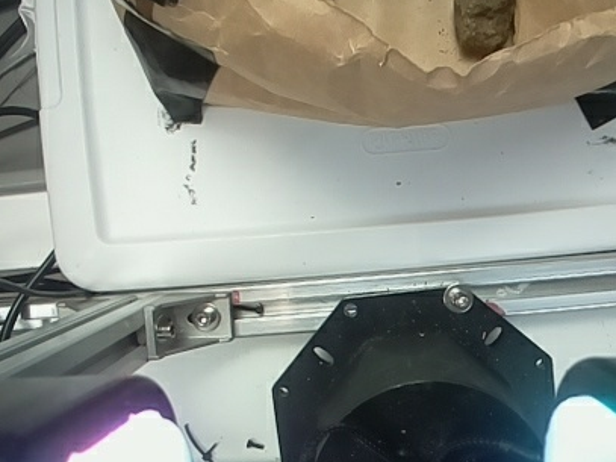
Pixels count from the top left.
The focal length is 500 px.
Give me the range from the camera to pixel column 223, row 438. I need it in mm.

287 mm or so.

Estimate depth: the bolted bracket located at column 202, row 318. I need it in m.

Around 0.279 m.

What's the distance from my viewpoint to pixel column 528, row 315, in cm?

That's 26.4 cm.

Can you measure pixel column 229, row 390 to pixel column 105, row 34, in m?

Around 0.218 m, point to point.

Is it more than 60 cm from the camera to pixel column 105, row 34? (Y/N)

N

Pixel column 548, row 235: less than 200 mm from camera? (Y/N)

N

